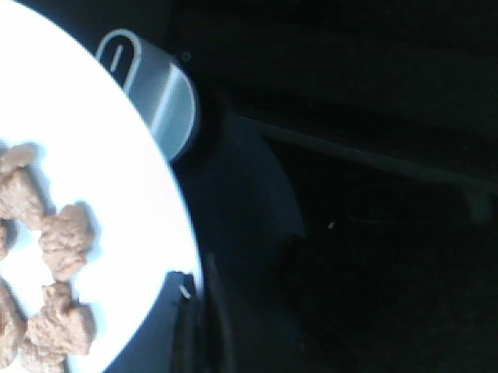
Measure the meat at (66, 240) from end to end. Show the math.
Physical size ≈ 1.8 cm
Edges: (52, 215), (81, 266)
Size in the image = sqrt((81 - 52)^2 + (266 - 215)^2) = 59 px
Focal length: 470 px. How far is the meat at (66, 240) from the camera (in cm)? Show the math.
Distance from the camera = focal length * physical size / size in the image = 470 * 1.8 / 59 = 14.3 cm
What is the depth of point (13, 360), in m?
0.16
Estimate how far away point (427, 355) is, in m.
0.14
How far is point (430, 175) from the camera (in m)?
0.14
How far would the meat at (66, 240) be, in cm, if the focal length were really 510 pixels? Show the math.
Distance from the camera = focal length * physical size / size in the image = 510 * 1.8 / 59 = 15.6 cm
